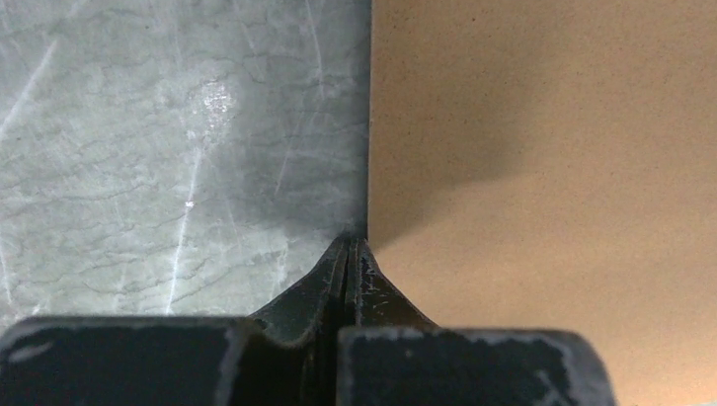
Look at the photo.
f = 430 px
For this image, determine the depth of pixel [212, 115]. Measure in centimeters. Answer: About 11.4 cm.
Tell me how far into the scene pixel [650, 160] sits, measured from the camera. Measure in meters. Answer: Around 0.136 m.
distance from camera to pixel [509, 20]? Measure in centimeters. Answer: About 10.4 cm.
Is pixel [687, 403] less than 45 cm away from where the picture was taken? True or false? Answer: True.
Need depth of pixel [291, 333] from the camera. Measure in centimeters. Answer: The depth is 7.1 cm.
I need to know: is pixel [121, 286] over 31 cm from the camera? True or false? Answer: False.
